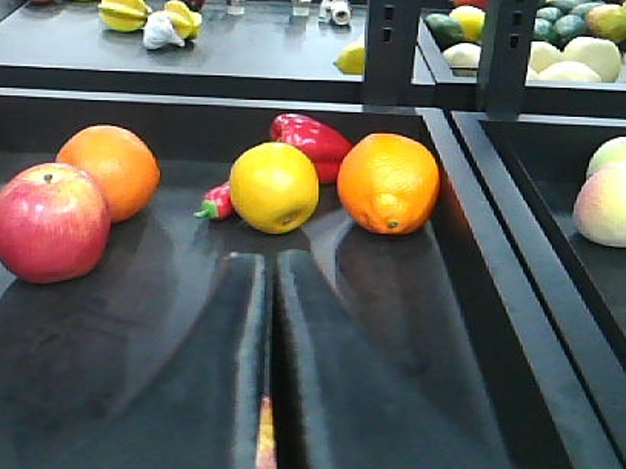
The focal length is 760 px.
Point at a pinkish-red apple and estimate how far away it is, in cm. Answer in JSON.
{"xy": [49, 222], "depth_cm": 58.7}
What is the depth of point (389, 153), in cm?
70.0
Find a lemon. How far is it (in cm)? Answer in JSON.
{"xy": [276, 186], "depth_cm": 67.6}
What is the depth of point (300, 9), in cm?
151.0
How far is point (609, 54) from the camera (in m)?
1.095
